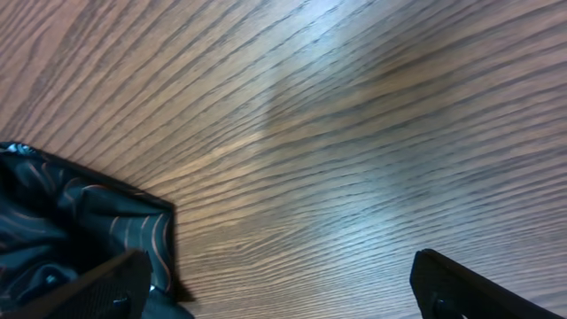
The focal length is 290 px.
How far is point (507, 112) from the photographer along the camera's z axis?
0.14 m

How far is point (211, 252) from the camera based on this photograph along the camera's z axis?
0.749ft

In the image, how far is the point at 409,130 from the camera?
15.4cm

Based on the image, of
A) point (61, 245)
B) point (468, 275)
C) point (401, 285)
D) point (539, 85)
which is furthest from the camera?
point (61, 245)

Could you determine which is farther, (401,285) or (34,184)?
(34,184)

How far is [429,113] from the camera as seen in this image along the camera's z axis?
148mm

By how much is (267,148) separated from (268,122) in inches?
0.66

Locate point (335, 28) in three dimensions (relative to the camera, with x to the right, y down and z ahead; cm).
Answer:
(2.7, -6.5, 14.3)

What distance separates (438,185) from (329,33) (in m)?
0.10

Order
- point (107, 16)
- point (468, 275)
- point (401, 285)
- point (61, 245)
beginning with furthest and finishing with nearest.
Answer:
point (61, 245), point (401, 285), point (107, 16), point (468, 275)

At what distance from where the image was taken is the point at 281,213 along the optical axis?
0.20 metres

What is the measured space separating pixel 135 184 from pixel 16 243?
0.11 meters

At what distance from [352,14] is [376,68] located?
29mm

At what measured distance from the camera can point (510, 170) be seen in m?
0.15

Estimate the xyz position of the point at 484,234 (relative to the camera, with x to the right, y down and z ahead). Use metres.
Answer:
(0.119, 0.044, 0.166)

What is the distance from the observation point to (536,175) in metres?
0.15

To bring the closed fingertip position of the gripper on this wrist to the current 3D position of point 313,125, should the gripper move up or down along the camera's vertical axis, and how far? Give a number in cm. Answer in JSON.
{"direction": "up", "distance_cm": 5.4}

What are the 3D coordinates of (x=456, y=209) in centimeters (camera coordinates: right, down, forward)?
(10.1, 3.0, 16.5)

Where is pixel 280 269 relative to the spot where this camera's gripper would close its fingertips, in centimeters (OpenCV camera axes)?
(0.0, 5.0, 12.2)

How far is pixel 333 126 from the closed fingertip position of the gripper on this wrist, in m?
0.09

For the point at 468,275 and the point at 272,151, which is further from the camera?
the point at 272,151

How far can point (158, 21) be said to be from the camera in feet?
0.54

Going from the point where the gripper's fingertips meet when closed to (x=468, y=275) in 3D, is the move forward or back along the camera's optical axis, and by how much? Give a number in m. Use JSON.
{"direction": "back", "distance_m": 0.023}

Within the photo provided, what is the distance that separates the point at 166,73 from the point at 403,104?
139mm

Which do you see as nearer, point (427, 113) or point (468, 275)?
point (468, 275)

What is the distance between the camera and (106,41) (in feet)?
0.58

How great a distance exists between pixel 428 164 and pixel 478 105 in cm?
3.8
